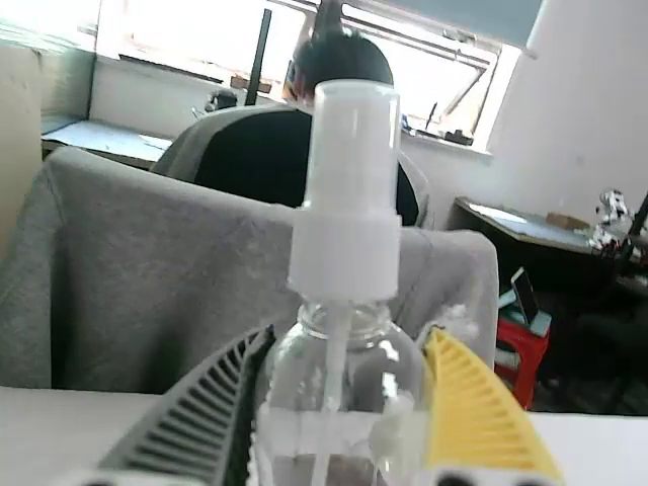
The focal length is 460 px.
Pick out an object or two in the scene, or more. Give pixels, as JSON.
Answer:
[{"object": "clear bottle", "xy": [339, 389]}]

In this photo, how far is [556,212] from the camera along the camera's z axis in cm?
248.1

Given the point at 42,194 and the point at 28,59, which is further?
the point at 28,59

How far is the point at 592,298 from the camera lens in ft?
6.71

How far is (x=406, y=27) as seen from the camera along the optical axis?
214.5 cm

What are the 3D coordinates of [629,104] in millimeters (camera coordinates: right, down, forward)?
(1578, -723, 2378)

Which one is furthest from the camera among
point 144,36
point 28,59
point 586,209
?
point 586,209

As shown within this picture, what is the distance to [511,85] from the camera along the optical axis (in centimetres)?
226.8

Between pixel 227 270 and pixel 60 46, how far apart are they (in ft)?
4.77

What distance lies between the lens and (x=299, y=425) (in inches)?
3.81

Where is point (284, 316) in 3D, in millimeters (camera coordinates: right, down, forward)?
(-40, 70, 440)

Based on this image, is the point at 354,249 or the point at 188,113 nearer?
the point at 354,249

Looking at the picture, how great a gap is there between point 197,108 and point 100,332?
1700 millimetres

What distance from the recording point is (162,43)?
1.98m

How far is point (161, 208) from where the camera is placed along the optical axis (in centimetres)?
41.9

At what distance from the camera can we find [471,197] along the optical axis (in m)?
2.41

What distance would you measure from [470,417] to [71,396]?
42.6 cm

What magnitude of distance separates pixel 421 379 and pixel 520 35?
2.40 m
